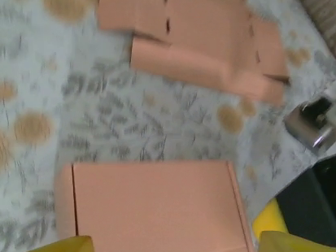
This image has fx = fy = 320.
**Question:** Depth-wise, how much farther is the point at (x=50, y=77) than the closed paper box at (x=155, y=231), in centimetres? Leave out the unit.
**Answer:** 5.8

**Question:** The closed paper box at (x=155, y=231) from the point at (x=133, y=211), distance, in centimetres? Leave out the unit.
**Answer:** 2.2

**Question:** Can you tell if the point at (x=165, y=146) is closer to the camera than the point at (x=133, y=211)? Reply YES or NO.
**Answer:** NO

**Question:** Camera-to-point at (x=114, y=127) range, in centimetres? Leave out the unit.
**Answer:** 29.5

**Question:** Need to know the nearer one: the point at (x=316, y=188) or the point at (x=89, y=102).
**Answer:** point at (x=316, y=188)

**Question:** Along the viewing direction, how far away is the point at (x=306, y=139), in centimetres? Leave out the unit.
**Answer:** 27.6

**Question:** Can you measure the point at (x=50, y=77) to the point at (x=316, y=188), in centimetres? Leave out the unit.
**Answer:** 23.5

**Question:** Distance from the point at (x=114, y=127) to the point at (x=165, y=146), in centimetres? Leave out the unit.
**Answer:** 5.4

